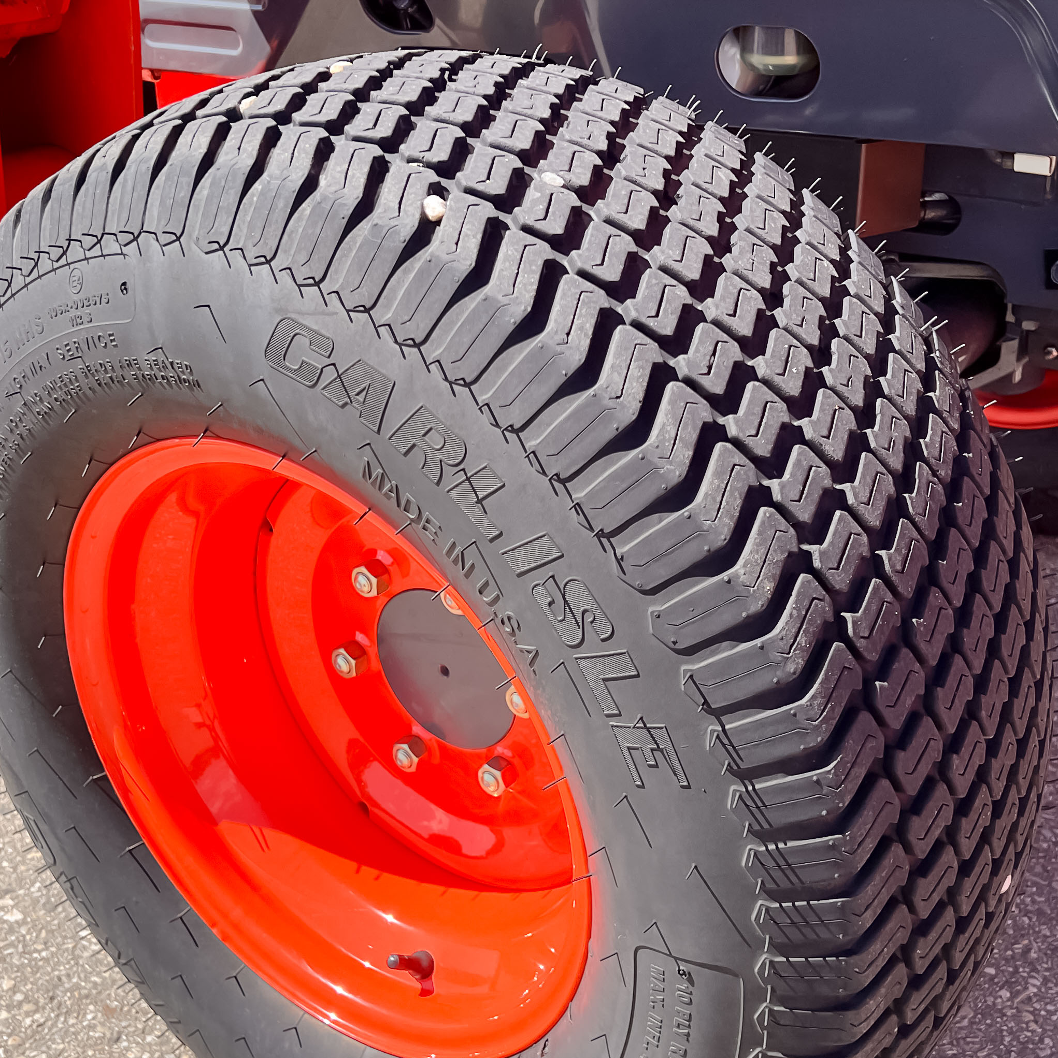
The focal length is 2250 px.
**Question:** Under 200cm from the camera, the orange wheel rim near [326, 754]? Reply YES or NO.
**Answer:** YES.

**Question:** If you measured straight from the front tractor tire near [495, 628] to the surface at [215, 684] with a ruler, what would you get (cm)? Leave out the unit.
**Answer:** 26.2

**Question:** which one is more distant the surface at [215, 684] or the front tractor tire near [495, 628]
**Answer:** surface at [215, 684]

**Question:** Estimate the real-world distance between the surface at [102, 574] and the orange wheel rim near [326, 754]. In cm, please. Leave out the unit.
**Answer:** 17.5

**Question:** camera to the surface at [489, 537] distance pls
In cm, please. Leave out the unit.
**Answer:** 91.3

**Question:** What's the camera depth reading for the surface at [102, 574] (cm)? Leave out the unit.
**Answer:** 107.5

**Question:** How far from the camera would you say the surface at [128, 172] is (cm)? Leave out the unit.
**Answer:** 98.3

